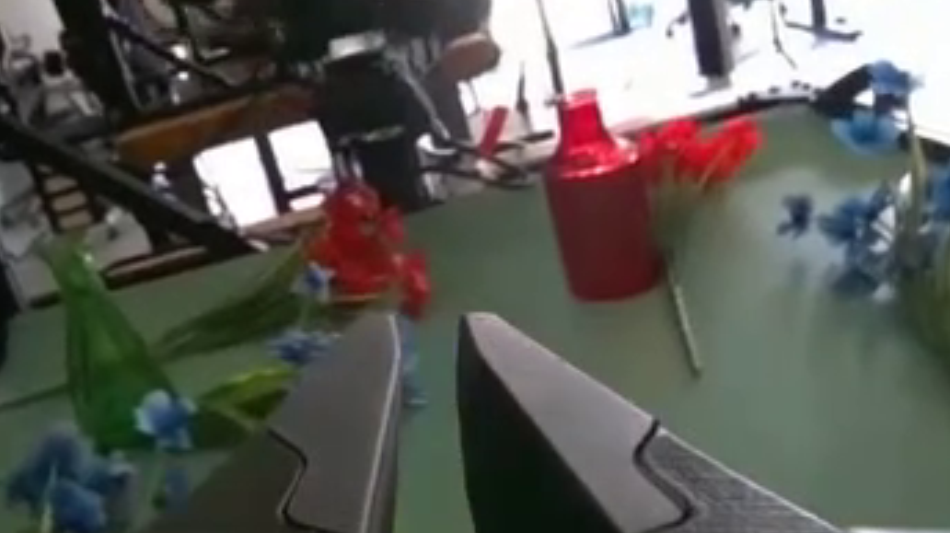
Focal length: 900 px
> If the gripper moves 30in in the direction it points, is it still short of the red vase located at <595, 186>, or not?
nope
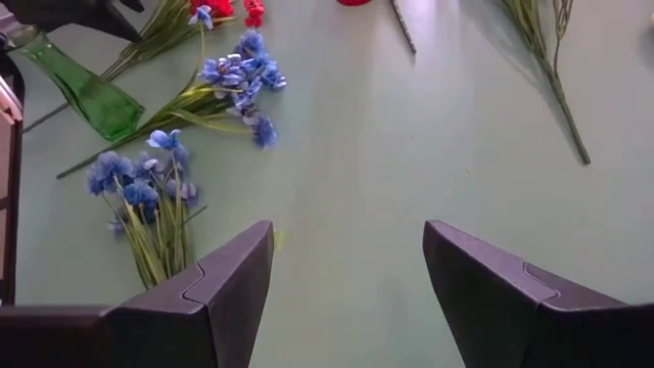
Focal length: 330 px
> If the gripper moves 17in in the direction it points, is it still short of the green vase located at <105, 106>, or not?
nope
